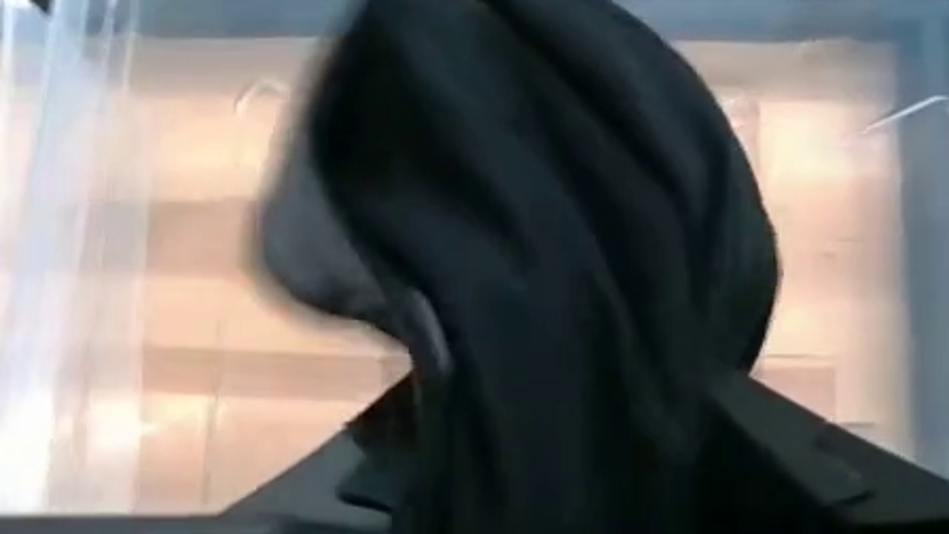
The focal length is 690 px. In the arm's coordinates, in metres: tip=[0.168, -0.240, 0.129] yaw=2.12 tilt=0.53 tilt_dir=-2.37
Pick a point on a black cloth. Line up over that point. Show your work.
Black cloth: at (536, 244)
Spot straight below the gripper: (569, 360)
Offset right in the picture ~ -0.004 m
Offset up in the picture ~ 0.015 m
Picture right, in the arm's axes = (cos(yaw), sin(yaw)) = (cos(2.12), sin(2.12)) = (-0.522, 0.853)
Picture up, in the arm's axes = (-sin(yaw), cos(yaw)) = (-0.853, -0.522)
Move = offset right * picture right + offset up * picture up = -0.004 * (-0.522, 0.853) + 0.015 * (-0.853, -0.522) = (-0.011, -0.011) m
New position = tip + move = (0.168, -0.240) + (-0.011, -0.011) = (0.157, -0.251) m
Length of the move = sqrt((-0.011)**2 + (-0.011)**2) = 0.016 m
Already lined up (within 0.02 m)? 0.016 < 0.02, so yes
